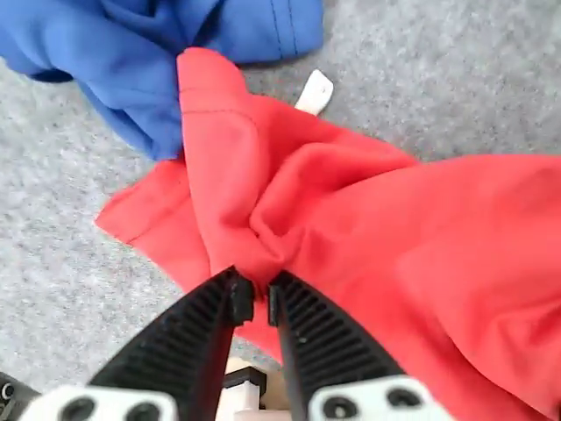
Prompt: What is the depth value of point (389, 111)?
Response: 17.3 centimeters

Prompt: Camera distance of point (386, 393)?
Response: 7.4 centimeters

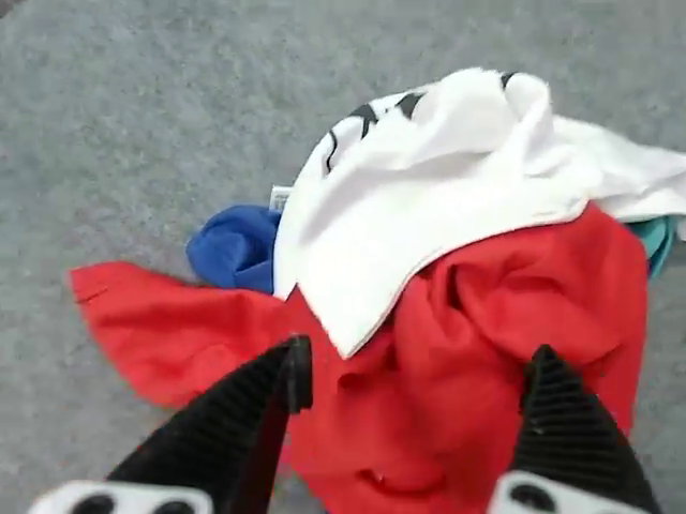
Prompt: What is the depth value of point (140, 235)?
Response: 27.3 centimeters

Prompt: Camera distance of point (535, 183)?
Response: 17.3 centimeters

